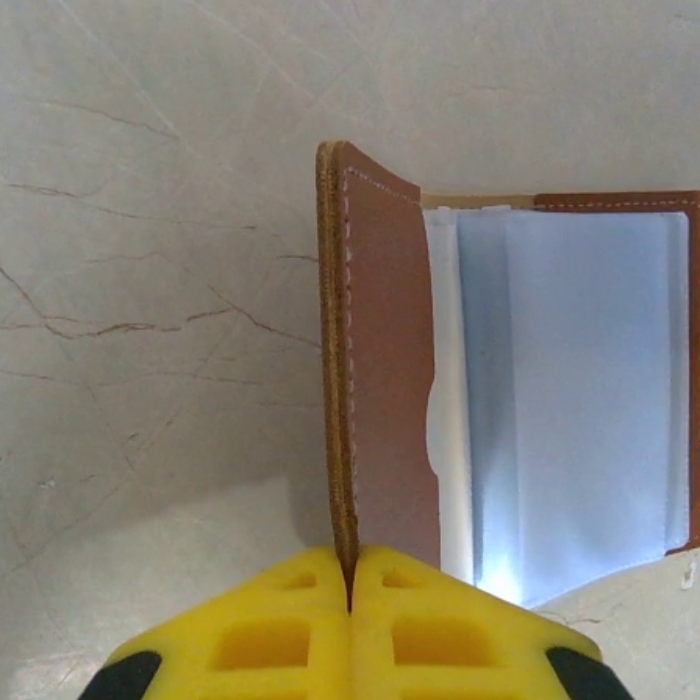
Lining the jaws up with the card holder at pixel (392, 366) requires a translation of 1 cm to the right and 2 cm up.
The forward offset of the card holder at pixel (392, 366) from the gripper's fingertips along the gripper's axis is 3 cm.
